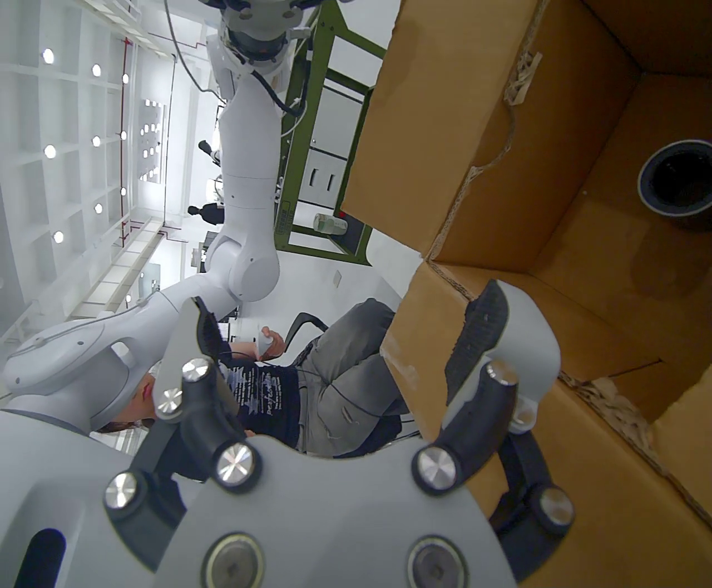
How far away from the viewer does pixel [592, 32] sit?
176mm
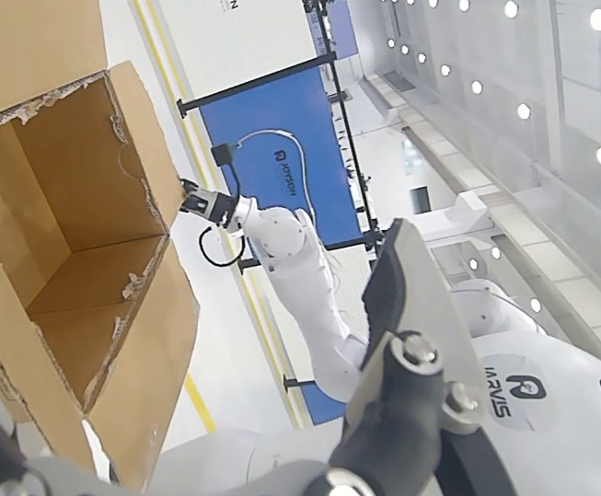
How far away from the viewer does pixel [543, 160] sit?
6918mm
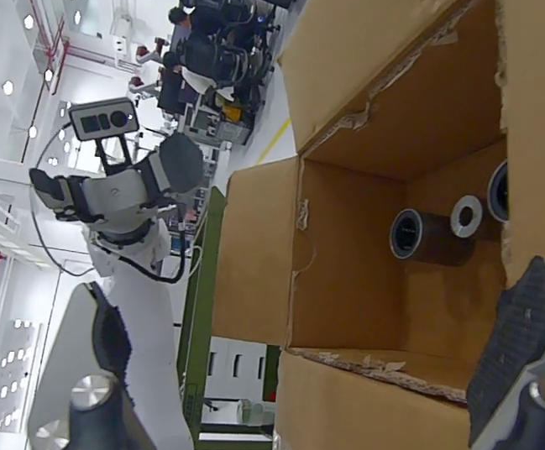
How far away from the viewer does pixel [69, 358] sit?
95mm
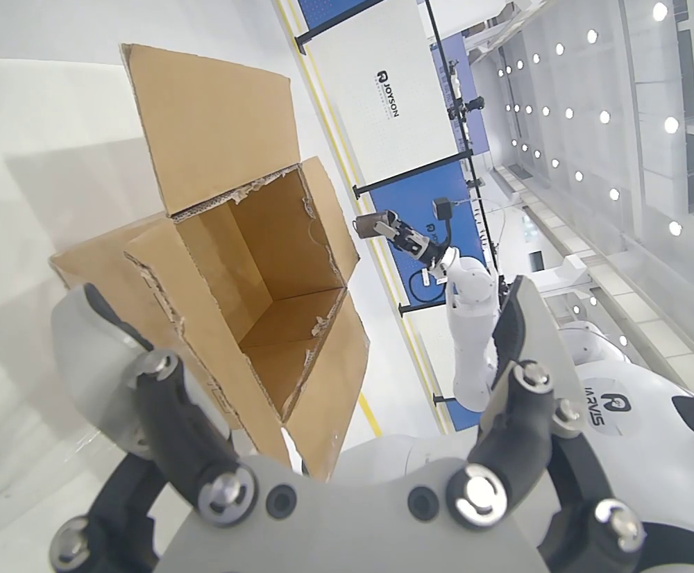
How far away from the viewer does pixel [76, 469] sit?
291mm
